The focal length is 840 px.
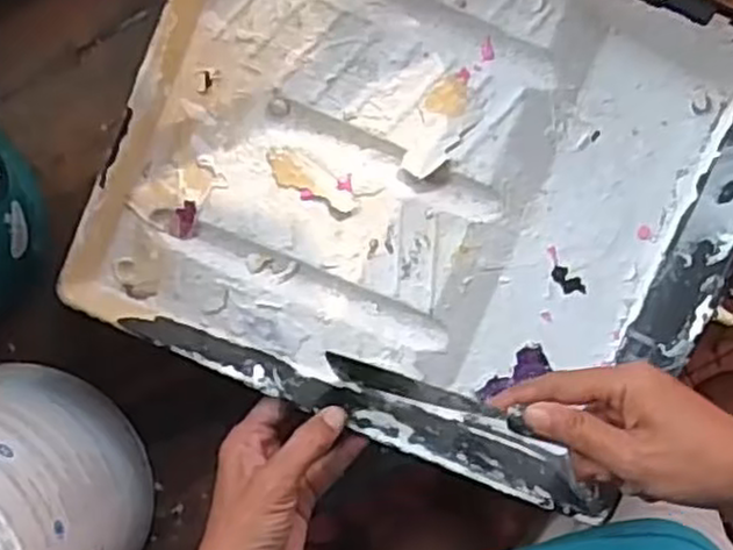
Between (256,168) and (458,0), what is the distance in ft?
0.50

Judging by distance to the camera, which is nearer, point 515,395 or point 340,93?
point 515,395

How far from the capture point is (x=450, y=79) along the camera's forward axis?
0.50 meters

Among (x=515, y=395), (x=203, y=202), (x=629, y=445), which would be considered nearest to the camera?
(x=629, y=445)

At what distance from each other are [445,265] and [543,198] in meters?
0.07

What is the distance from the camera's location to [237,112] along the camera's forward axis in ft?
1.63

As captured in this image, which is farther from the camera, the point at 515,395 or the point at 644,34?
the point at 644,34

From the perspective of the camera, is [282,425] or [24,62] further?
[24,62]

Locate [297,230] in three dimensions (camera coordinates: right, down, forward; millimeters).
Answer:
(-40, -25, 502)

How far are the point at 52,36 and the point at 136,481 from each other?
0.28m

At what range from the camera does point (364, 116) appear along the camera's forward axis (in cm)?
49.9

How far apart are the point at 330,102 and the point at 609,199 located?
7.08 inches

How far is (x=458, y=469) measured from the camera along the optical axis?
0.47m

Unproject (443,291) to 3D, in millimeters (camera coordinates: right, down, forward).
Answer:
(47, 11, 507)

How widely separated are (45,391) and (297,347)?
0.16 metres

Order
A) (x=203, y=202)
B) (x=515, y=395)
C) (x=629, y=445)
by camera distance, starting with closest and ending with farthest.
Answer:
1. (x=629, y=445)
2. (x=515, y=395)
3. (x=203, y=202)

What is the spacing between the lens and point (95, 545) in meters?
0.46

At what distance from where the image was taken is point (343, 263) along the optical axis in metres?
0.50

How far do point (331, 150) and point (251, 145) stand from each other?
0.152 ft

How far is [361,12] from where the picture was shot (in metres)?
0.49

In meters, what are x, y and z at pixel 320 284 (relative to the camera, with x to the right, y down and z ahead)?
(-0.028, 0.006, 0.506)

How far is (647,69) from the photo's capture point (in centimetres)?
51.2

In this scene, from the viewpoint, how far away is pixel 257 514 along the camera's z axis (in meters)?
0.43
